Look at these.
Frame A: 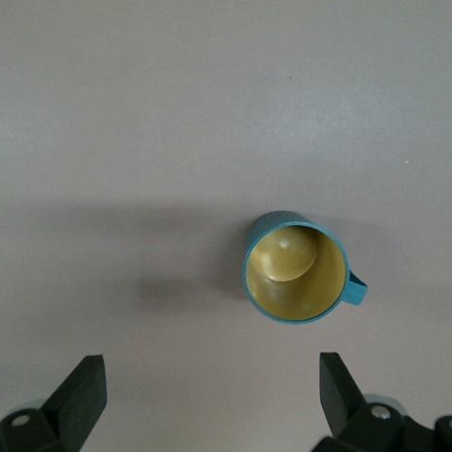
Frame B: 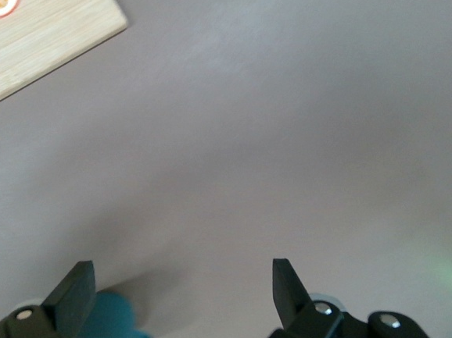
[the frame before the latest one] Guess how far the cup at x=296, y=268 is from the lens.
The camera sees the cup at x=296, y=268 at a depth of 37.1 centimetres.
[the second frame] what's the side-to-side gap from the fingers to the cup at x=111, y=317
The left/right displacement of the cup at x=111, y=317 relative to the tool tip is 9.5 centimetres to the left.
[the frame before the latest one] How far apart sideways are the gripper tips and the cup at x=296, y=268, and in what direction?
The left-right offset of the cup at x=296, y=268 with respect to the end effector is 7.3 centimetres to the right.
